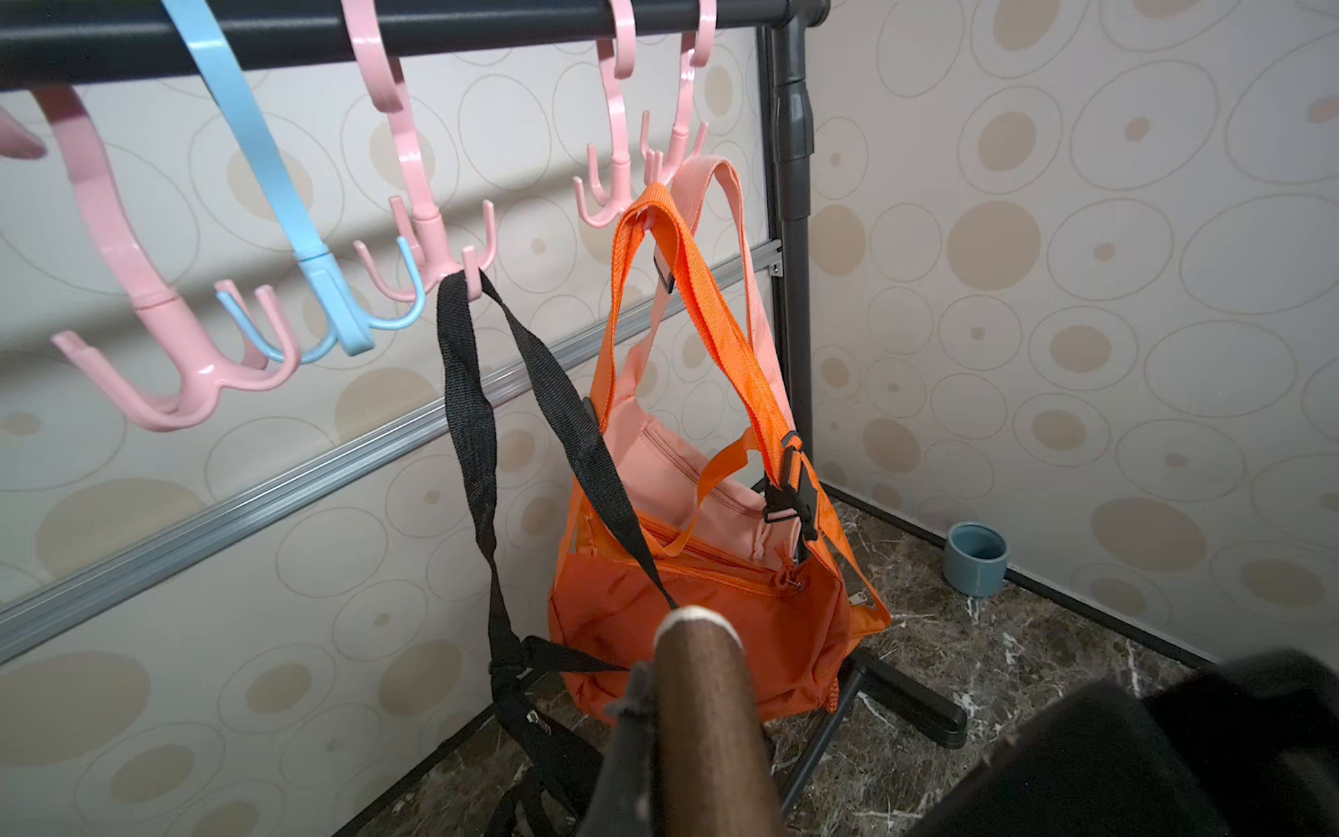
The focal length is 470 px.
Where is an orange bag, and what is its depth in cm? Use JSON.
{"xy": [722, 538], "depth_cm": 50.8}
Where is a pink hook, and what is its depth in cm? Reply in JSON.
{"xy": [206, 370], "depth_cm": 16.2}
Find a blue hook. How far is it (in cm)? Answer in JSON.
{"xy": [351, 321], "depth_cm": 18.5}
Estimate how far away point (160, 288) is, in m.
0.15
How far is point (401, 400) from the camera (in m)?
0.52
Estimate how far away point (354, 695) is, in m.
0.58
